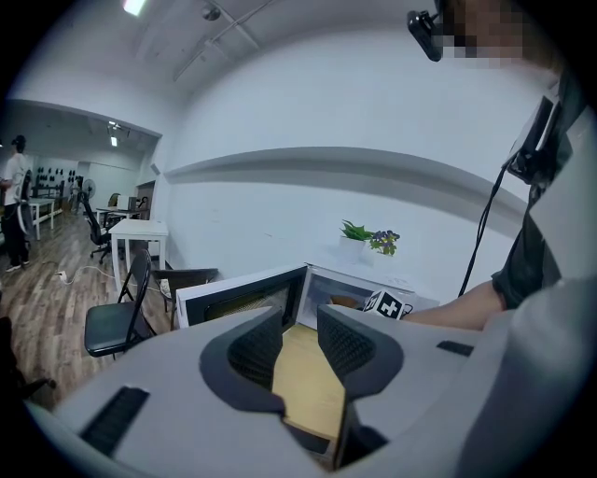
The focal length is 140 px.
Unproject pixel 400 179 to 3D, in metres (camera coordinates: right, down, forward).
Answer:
(0.518, -0.301, 0.605)

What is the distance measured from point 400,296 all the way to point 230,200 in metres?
1.240

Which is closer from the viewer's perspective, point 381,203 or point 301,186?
point 381,203

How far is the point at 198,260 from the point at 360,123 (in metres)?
1.766

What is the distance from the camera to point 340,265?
50.9 centimetres

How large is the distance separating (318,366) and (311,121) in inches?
40.62

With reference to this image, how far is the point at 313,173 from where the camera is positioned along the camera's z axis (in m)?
0.793

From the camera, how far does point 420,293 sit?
1.082 ft

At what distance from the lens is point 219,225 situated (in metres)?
1.143

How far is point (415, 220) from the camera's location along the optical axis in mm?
585

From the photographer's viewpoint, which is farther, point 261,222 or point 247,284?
point 261,222

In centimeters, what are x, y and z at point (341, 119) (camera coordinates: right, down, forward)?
(20.3, -57.5, 55.1)

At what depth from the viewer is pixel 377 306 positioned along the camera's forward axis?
279mm

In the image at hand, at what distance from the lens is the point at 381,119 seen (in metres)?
0.475

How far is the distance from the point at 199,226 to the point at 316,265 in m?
1.415

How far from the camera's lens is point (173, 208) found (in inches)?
64.91

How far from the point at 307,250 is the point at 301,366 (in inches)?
22.74

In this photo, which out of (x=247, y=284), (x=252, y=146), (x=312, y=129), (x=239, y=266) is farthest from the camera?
(x=239, y=266)

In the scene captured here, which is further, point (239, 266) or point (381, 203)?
point (239, 266)

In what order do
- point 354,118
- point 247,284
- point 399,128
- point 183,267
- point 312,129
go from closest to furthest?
point 247,284, point 399,128, point 354,118, point 312,129, point 183,267

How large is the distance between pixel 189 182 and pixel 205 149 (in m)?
0.663

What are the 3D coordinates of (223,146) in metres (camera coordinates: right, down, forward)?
(-0.598, -0.718, 0.903)

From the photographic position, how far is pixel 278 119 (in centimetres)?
69.7
